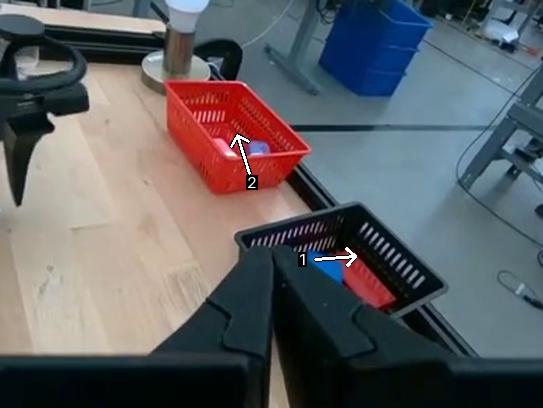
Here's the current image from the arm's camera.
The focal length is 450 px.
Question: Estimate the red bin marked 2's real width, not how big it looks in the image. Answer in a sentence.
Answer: Side to side, the width of the red bin marked 2 is about 6.7 in.

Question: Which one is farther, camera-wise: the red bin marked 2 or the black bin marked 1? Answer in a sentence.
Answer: From the camera's viewpoint, the farther of the red bin marked 2 and the black bin marked 1 is the red bin.

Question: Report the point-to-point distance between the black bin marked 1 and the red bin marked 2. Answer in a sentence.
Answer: The segment joining the black bin marked 1 and the red bin marked 2 has a length of 8.6 in.

